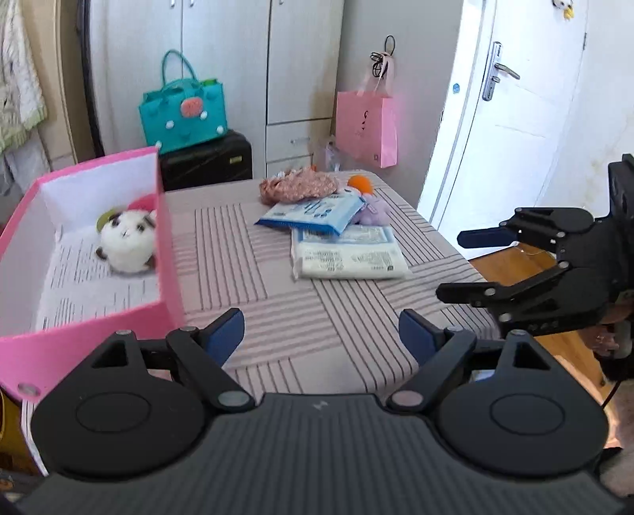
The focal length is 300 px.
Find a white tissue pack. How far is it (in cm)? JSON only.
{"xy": [348, 257], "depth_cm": 33.8}
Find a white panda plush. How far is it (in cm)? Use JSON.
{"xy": [126, 241], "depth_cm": 26.1}
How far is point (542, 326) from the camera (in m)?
0.137
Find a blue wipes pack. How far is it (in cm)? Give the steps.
Pixel: (312, 213)
Opposite edges: (276, 227), (364, 206)
Size in pixels = √((364 − 276)² + (227 − 206)²) = 90 px
Real size ≈ 12.0 cm
Depth = focal length × real size / size in pixels = 300 × 12.0 / 90 = 40.0 cm
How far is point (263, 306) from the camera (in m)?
0.301
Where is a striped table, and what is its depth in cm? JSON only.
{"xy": [246, 273], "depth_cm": 33.4}
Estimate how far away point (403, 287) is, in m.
0.342
